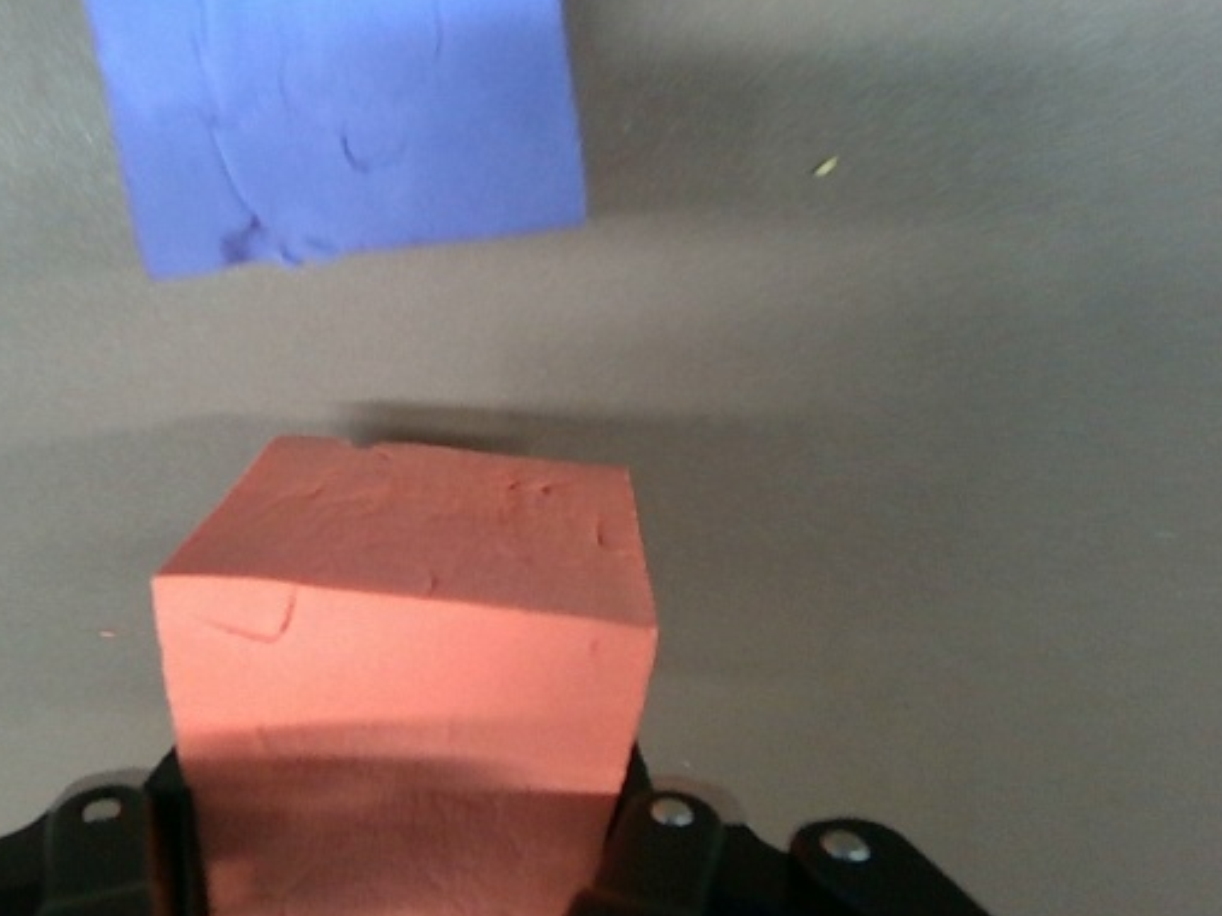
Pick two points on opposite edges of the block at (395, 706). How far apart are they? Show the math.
True size ~ 6.2 cm
Edge pixels: (172, 706), (642, 706)
Apparent size = 642 - 172 = 470 px
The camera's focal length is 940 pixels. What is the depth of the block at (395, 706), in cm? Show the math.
Distance from the camera = focal length * true size / apparent size = 940 * 6.2 / 470 = 12.4 cm
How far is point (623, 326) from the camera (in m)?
0.19
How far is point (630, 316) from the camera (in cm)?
18.7
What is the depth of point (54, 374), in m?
0.19
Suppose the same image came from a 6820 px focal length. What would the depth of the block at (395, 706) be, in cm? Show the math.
Distance from the camera = focal length * true size / apparent size = 6820 * 6.2 / 470 = 90.0 cm
